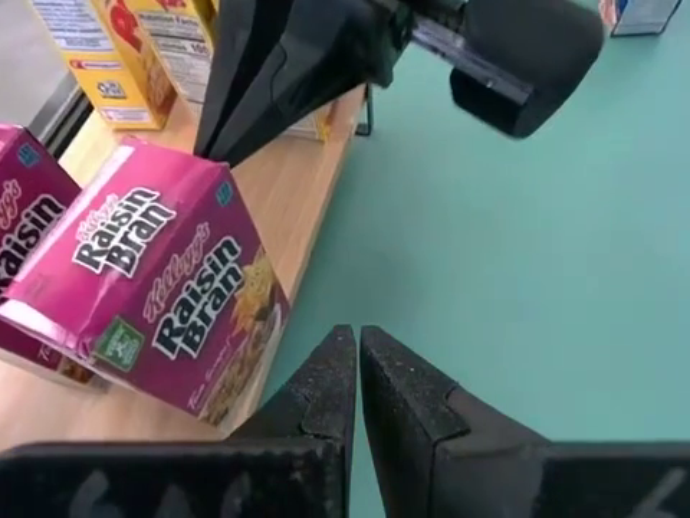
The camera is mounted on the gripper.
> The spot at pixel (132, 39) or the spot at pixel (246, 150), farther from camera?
The spot at pixel (132, 39)
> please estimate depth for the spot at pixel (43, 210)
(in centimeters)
Roughly 18 cm
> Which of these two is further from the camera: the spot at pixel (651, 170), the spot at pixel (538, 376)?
The spot at pixel (651, 170)
